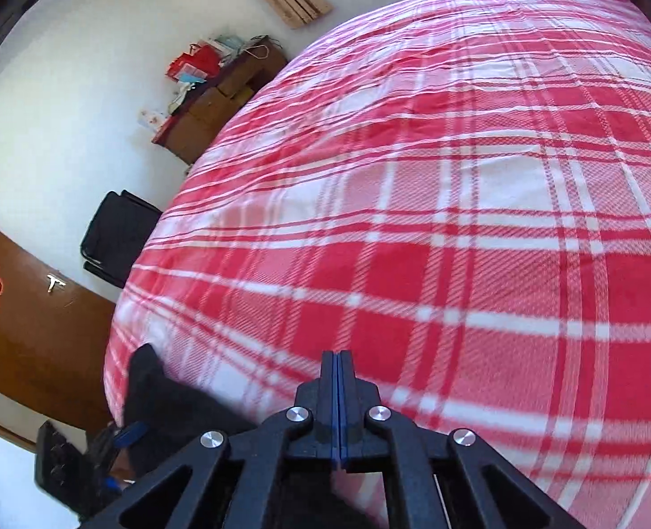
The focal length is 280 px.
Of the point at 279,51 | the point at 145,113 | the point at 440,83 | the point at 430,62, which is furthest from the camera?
the point at 279,51

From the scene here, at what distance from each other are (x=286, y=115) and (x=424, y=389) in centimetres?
40.9

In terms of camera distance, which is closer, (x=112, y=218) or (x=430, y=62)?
(x=430, y=62)

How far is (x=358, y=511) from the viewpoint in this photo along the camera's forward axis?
0.084m

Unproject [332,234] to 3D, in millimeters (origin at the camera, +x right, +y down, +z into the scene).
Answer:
(4, -19, 173)

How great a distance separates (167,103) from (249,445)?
246.2cm

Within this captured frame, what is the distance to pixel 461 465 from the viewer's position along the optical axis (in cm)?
4.7

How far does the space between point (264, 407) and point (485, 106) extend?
0.819 feet

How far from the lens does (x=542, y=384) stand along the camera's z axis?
0.228 feet

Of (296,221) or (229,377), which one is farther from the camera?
(296,221)

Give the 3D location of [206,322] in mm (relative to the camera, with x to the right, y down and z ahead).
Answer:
(-101, 47, 215)

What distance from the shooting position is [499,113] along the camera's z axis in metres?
0.140

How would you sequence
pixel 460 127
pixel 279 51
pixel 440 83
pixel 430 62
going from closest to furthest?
1. pixel 460 127
2. pixel 440 83
3. pixel 430 62
4. pixel 279 51

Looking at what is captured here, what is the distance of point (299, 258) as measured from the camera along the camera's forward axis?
0.595ft

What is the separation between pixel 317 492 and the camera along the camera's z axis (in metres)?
0.096

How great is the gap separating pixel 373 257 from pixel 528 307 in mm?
83

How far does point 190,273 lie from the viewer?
27.7 cm

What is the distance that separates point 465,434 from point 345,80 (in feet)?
1.340

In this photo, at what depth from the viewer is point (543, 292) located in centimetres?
8.5

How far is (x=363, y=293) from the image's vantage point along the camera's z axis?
13.8cm

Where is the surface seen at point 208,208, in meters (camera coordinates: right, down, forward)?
(-0.157, -0.077, 0.342)

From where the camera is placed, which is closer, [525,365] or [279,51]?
[525,365]

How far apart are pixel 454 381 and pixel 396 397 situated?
26 mm
